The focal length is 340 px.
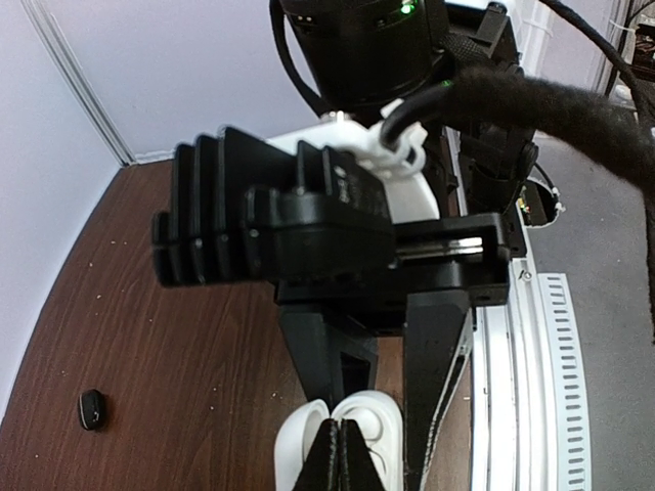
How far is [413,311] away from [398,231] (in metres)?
0.029

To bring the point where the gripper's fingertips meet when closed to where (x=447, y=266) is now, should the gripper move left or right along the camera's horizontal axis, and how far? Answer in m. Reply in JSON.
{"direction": "right", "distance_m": 0.035}

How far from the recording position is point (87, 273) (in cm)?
50.0

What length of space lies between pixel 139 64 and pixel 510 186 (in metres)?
0.674

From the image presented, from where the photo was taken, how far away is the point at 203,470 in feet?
0.989

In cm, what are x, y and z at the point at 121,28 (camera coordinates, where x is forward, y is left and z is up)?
(45.5, 39.8, 42.1)

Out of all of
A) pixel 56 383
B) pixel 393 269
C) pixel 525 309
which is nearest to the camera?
pixel 393 269

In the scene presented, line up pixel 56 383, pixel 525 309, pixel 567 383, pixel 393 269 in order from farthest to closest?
pixel 56 383, pixel 525 309, pixel 567 383, pixel 393 269

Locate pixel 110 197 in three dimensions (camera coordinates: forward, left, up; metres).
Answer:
(0.616, 0.479, 0.122)

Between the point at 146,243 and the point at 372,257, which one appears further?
the point at 146,243

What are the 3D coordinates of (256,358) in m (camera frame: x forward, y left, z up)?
(0.370, 0.090, -0.116)

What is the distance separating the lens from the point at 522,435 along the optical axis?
27.2 centimetres

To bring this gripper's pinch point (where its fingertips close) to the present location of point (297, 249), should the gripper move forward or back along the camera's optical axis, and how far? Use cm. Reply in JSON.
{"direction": "back", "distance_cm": 4.5}

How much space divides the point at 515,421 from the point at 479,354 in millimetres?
82

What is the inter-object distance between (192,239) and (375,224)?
0.123 feet

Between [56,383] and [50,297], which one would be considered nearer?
[56,383]

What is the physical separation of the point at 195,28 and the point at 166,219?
601 mm

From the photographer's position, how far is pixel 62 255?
1.806ft

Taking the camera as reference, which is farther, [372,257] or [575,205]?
[575,205]

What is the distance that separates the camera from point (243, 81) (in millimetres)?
553

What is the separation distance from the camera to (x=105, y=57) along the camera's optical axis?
19.88 inches

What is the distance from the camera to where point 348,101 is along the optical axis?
13.5 centimetres

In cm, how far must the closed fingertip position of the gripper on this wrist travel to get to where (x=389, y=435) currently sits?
1.7

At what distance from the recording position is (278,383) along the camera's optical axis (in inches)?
13.77

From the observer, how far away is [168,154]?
66.4 cm

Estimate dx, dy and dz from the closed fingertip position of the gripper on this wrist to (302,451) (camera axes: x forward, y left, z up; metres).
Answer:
(0.001, 0.012, -0.007)

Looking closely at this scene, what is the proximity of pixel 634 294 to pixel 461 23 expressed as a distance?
38.5cm
